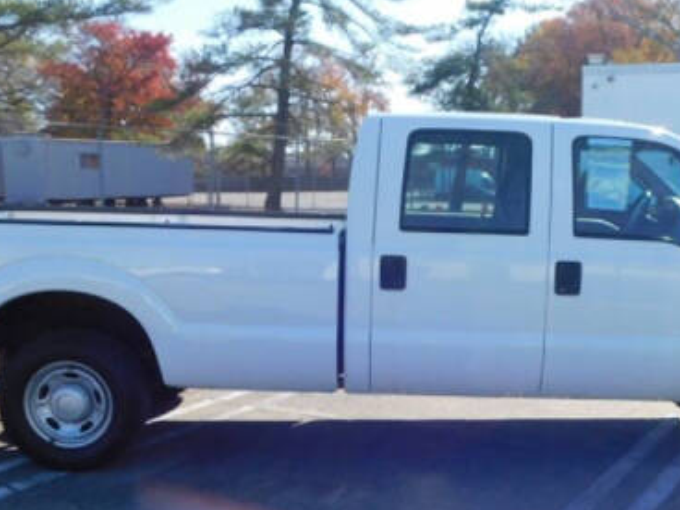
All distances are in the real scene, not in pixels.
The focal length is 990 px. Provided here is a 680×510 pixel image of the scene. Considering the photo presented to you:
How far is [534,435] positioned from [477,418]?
0.58 m

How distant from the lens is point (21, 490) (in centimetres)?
569

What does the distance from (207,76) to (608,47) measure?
85.7ft

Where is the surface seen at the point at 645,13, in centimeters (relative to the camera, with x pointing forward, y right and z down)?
(4199, 1310, -1029)

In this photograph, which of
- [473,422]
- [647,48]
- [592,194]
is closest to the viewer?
[592,194]

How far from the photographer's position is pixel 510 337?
5.60 metres

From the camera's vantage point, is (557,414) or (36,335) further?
(557,414)

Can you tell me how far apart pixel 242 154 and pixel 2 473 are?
60.9 feet

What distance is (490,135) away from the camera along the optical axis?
5744 millimetres

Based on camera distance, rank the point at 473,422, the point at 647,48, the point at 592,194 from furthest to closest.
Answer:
the point at 647,48 > the point at 473,422 > the point at 592,194

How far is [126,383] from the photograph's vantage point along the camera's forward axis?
582 cm

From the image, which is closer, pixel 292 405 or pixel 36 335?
pixel 36 335

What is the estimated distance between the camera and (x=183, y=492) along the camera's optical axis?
5583mm

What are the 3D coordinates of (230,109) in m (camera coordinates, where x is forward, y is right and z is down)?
(25.52, -2.70, -3.60)

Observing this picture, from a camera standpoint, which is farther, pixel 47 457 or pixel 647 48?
pixel 647 48

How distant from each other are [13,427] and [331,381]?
188 centimetres

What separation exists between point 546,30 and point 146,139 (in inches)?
1172

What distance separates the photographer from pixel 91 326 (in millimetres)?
6061

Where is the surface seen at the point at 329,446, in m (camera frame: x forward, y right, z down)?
(6.52, -0.06, 1.27)

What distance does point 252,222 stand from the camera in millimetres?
6525

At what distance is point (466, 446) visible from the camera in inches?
253

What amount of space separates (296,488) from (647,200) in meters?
2.64

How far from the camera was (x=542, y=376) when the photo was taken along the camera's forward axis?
563 cm
